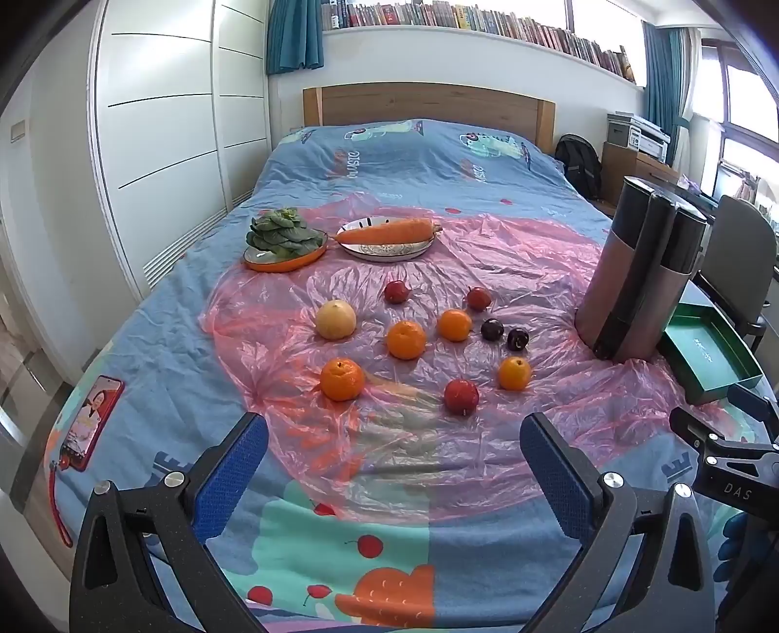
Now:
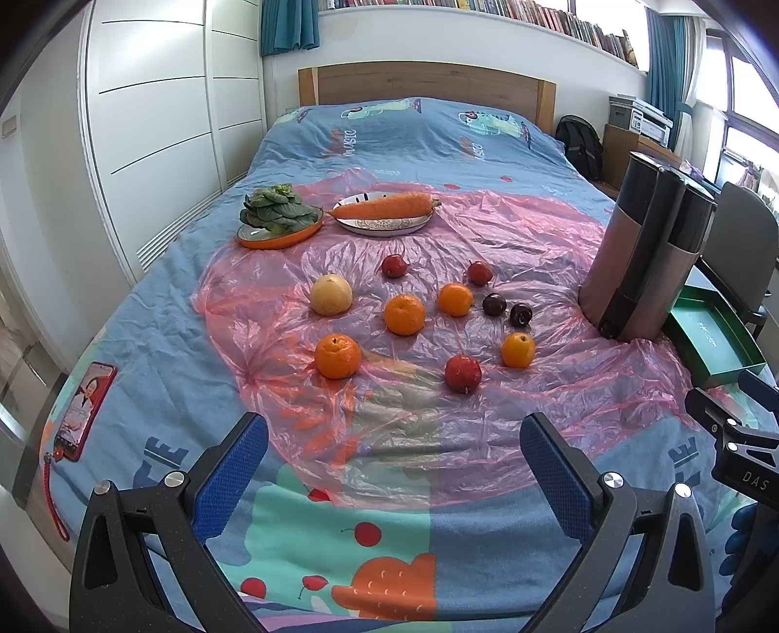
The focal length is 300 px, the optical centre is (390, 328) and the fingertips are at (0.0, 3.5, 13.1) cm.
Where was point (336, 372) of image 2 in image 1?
[340, 395]
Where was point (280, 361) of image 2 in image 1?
[287, 382]
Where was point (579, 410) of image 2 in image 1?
[572, 430]
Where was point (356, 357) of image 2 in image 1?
[360, 380]
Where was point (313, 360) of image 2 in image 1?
[319, 382]
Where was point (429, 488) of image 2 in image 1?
[428, 503]
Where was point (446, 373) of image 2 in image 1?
[445, 395]
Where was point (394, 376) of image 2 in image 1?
[396, 398]
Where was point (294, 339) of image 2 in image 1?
[300, 362]
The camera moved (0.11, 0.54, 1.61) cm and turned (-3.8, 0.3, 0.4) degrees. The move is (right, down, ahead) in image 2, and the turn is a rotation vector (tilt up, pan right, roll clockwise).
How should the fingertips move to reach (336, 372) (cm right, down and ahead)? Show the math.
Match in image 1: (340, 395)
Lens distortion: small
Corrected for the turn = (340, 395) rotated by (3.8, -0.3, -0.4) degrees = (339, 375)
Parallax in x = 339 − 336 = 3 px, too small to triangulate
Depth by eye ≈ 27.8 cm
Right of the camera ≈ -5.2 cm
Down from the camera ≈ 4.2 cm
From the fingertips = (right, down, depth) − fingertips = (-5.2, 4.2, 27.8) − (0.0, 3.5, 13.1) = (-5.2, 0.7, 14.7) cm
Between the fingers? no
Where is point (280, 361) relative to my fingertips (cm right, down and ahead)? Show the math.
Match in image 1: (287, 382)
Lens distortion: small
Corrected for the turn = (287, 382) rotated by (3.8, -0.3, -0.4) degrees = (287, 362)
Parallax in x = 287 − 280 = 7 px, too small to triangulate
Depth by eye ≈ 28.9 cm
Right of the camera ≈ -11.2 cm
Down from the camera ≈ 3.3 cm
From the fingertips = (right, down, depth) − fingertips = (-11.2, 3.3, 28.9) − (0.0, 3.5, 13.1) = (-11.2, -0.2, 15.8) cm
Between the fingers? no
